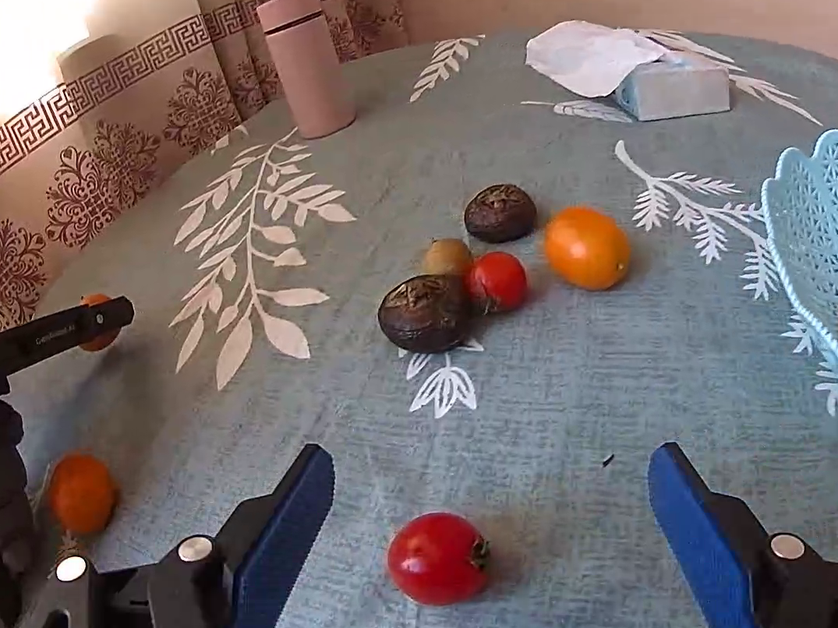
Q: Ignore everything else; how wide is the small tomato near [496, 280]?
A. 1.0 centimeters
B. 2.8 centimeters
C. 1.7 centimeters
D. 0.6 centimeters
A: B
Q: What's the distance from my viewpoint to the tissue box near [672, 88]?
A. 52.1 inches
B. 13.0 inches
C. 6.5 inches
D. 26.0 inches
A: B
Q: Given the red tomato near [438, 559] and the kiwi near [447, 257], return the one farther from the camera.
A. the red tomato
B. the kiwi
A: B
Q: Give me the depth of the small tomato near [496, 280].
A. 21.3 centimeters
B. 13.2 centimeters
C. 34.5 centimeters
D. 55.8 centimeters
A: A
